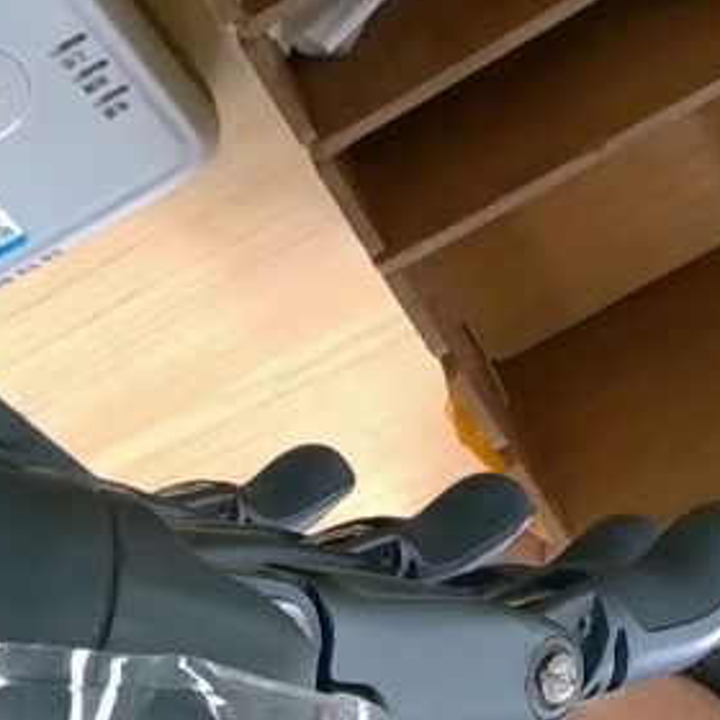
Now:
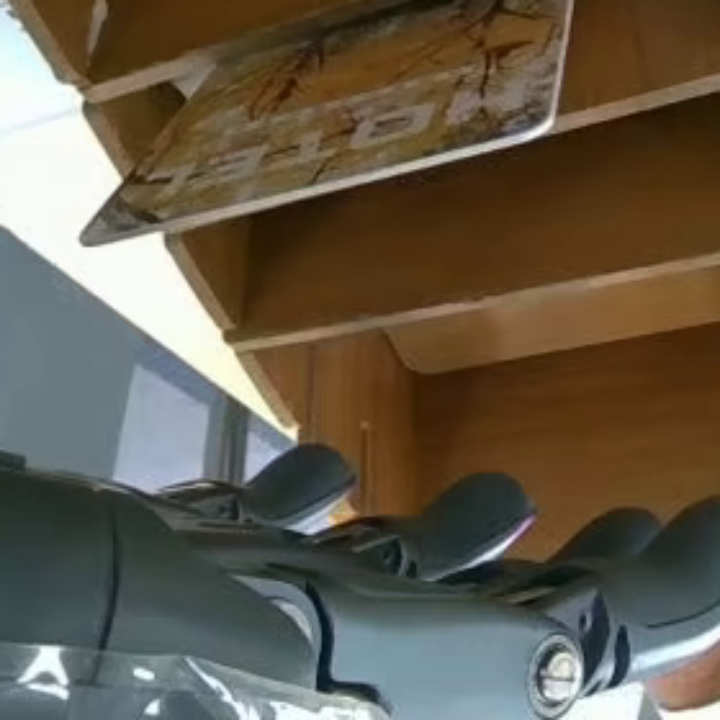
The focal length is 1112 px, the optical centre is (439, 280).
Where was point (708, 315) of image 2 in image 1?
out of view
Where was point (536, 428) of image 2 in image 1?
[623, 363]
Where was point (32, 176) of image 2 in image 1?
[51, 337]
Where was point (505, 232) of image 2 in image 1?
[598, 100]
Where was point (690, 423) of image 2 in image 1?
out of view
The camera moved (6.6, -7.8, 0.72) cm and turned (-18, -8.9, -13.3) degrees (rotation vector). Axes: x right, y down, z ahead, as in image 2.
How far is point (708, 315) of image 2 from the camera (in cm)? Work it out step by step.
Match in image 1: out of view, so can't triangulate
Depth by eye ≈ 23.2 cm
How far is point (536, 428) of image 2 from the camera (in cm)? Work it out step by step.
Match in image 1: (623, 363)
Lens distortion: small
Without the rotation = (623, 363) rotated by (18, 8.9, 13.3) degrees = (828, 72)
Shift in y = 72 - 428 = -356 px
Pixels from centre = 72 - 280 = -208 px
Depth = (focal length · move down - pixels from centre · move ahead) / shift = (1112 · (-7.8) - (-208) · 0.72) / (-356) = (-8673.6 - (-149.76)) / (-356) = -8523.84 / (-356) = 23.9 cm
